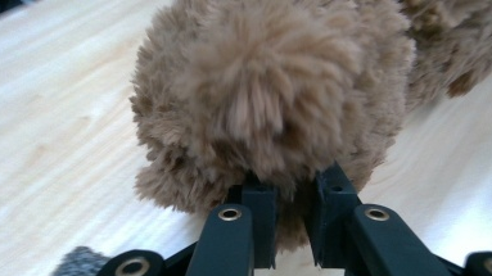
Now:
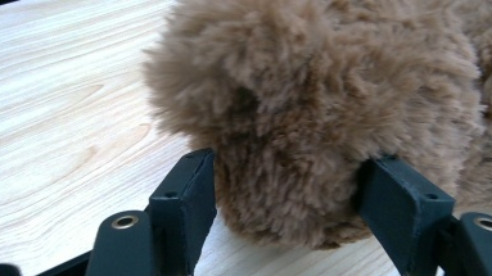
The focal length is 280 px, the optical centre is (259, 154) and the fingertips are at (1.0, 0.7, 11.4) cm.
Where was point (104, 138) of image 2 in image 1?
[51, 136]
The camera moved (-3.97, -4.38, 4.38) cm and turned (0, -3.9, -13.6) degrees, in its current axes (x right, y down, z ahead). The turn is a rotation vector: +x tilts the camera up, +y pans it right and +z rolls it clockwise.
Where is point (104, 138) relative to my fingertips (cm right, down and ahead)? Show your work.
Match in image 1: (51, 136)
Lens distortion: small
Without the rotation = (51, 136) rotated by (0, 3.9, 13.6) degrees = (88, 93)
Shift in y = 93 − 138 = -45 px
Pixels from centre = 93 − 154 = -61 px
Depth = (focal length × move down − pixels from centre × move ahead) / shift = (280 × (-4.38) − (-61) × 4.38) / (-45) = (-1226.4 − (-267.18)) / (-45) = -959.22 / (-45) = 21.3 cm
Right of the camera ≈ -11.9 cm
Down from the camera ≈ -1.3 cm
Offset = (right, down, depth) − fingertips = (-11.9, -1.3, 21.3) − (1.0, 0.7, 11.4) = (-12.9, -2.0, 9.9) cm
Between the fingers? no
